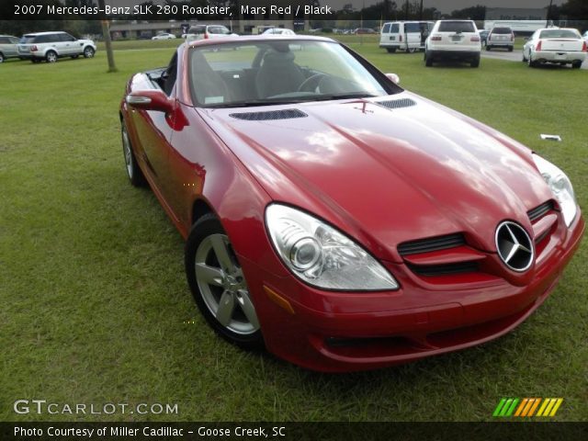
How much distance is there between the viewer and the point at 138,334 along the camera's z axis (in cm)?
234

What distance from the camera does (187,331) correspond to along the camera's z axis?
235 centimetres

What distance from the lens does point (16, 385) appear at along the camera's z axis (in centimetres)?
203

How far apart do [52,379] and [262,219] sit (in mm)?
1194

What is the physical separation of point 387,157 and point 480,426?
1.17 metres

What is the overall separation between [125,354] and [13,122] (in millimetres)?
6836

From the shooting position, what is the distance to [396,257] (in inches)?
66.3

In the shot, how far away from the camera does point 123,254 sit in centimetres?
313

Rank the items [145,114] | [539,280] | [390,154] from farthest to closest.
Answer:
[145,114]
[390,154]
[539,280]

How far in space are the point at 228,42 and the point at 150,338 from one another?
2124mm

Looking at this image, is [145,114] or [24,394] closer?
[24,394]

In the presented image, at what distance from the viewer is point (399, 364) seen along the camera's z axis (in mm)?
1755

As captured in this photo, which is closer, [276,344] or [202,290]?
[276,344]

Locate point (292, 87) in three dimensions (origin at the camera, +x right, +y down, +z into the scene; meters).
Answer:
(-0.01, -0.86, 3.06)

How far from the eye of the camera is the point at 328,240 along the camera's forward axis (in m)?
1.72

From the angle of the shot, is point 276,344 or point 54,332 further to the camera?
point 54,332

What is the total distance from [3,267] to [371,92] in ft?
8.67

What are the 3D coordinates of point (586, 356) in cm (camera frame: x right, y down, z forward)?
(132, 61, 213)

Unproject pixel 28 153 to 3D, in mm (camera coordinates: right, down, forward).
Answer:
(-3142, -789, 5590)

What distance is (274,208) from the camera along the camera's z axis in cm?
181

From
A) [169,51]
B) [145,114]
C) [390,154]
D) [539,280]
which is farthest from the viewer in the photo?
[169,51]

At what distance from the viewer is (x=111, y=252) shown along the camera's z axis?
124 inches

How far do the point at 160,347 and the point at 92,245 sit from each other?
134cm
